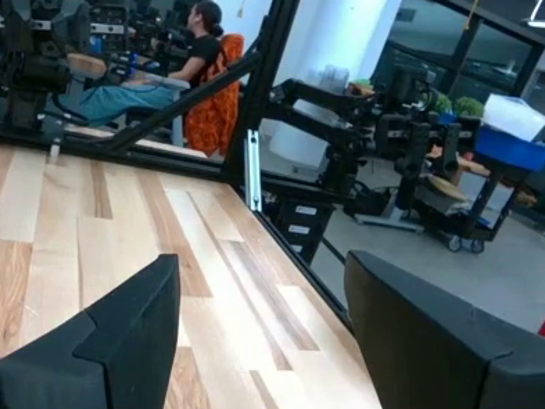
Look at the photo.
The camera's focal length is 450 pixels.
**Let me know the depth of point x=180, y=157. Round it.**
Roughly 83 cm from the viewpoint.

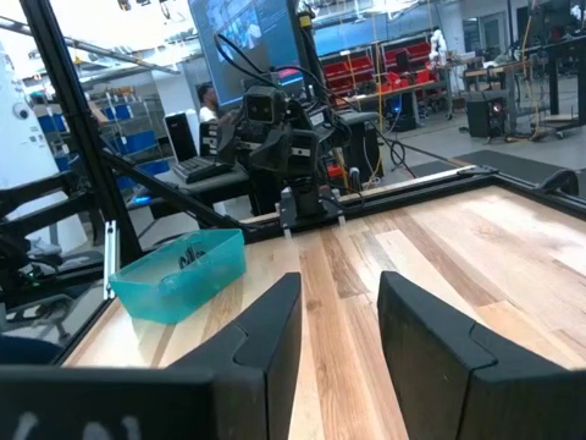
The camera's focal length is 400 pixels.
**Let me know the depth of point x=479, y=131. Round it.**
Roughly 414 cm from the viewpoint.

